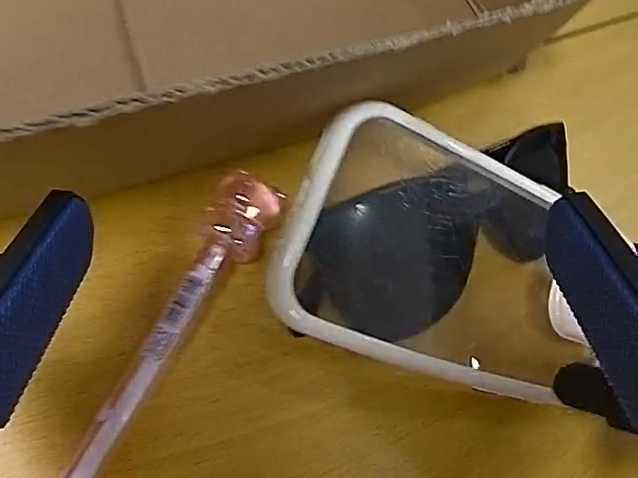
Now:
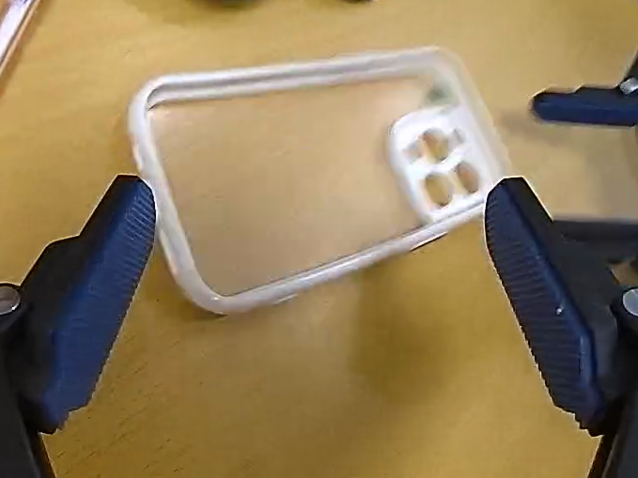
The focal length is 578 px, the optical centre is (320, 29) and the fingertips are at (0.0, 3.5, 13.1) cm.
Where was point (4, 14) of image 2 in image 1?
[134, 372]
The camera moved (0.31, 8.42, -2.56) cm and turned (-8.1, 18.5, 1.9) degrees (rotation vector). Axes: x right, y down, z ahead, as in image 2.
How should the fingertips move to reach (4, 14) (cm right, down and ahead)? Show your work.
Match in image 1: (134, 372)
Lens distortion: too large to triangulate
Depth by eye ≈ 15.6 cm
Right of the camera ≈ -9.6 cm
Down from the camera ≈ -0.5 cm
Offset = (right, down, depth) - fingertips = (-9.6, -0.5, 15.6) - (0.0, 3.5, 13.1) = (-9.6, -4.0, 2.5) cm
Between the fingers? no
